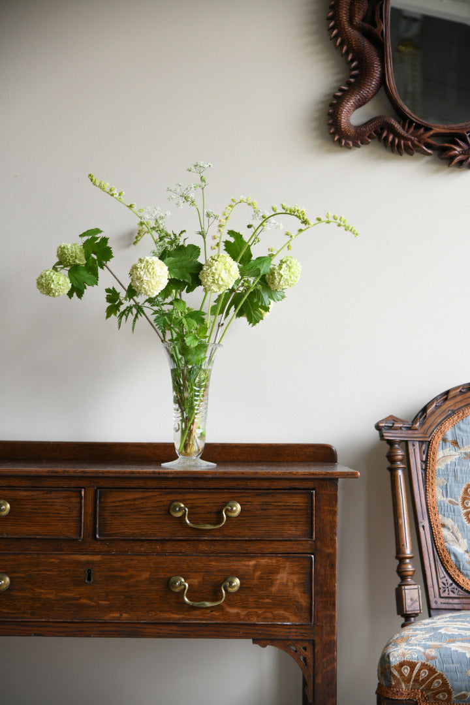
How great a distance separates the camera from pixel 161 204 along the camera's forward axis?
5.91 ft

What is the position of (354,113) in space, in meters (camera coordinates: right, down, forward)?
(0.37, -0.74, 1.80)

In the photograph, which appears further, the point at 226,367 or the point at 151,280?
the point at 226,367

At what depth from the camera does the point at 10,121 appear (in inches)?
73.0

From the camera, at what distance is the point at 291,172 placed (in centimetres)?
181

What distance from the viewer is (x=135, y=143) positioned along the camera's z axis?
72.1 inches

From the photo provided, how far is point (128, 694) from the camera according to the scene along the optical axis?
1719 millimetres

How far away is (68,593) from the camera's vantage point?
1.30 m

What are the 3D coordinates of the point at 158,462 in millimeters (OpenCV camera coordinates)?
(-220, 316, 1671)

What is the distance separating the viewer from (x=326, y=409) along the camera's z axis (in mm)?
1770

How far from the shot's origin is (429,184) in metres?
1.81

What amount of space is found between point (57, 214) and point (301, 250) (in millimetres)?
773

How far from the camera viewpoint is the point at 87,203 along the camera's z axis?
1.82 metres

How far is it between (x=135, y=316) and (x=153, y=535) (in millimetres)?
583

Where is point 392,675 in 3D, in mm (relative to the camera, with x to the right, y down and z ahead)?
(303, 622, 1119)

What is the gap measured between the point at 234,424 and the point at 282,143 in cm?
89

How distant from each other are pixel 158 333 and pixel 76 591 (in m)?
0.76

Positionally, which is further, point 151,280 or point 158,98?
point 158,98

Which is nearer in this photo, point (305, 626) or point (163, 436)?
point (305, 626)

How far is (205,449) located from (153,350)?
1.13 feet

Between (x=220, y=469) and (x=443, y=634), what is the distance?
0.57 m
